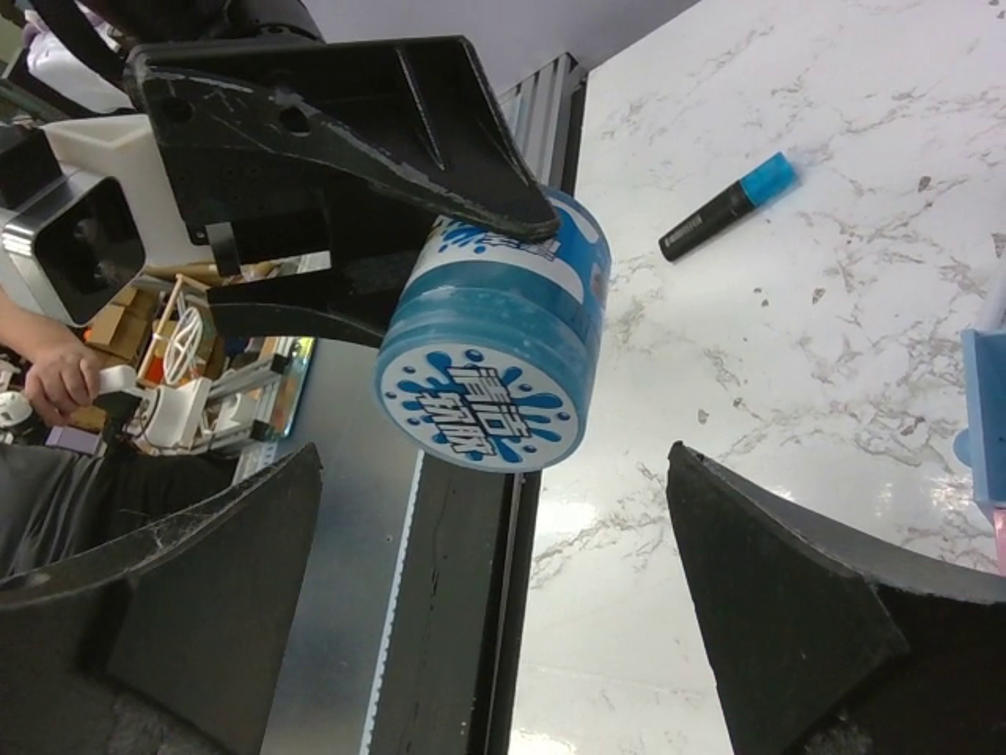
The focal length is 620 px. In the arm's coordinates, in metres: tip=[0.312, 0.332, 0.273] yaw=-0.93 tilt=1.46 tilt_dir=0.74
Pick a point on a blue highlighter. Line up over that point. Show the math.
Blue highlighter: at (774, 176)
Going straight down, the gripper lands at: (830, 613)
Offset right in the picture ≈ 0.046 m (measured in the arm's xy plane; from this camera angle, the point appears left of the landing spot)
Offset up in the picture ≈ 0.280 m
Picture right, in the arm's axes = (cos(yaw), sin(yaw)) = (cos(-0.93), sin(-0.93)) = (0.598, -0.802)
Picture up, in the arm's axes = (-sin(yaw), cos(yaw)) = (0.802, 0.598)
Move = offset right × picture right + offset up × picture up = 0.046 × (0.598, -0.802) + 0.280 × (0.802, 0.598) = (0.252, 0.131) m
New position = tip + move = (0.312, 0.332) + (0.252, 0.131) = (0.564, 0.463) m
Length of the move = √(0.252² + 0.131²) = 0.284 m
Already lined up (within 0.02 m)? 0.284 ≥ 0.02, so no
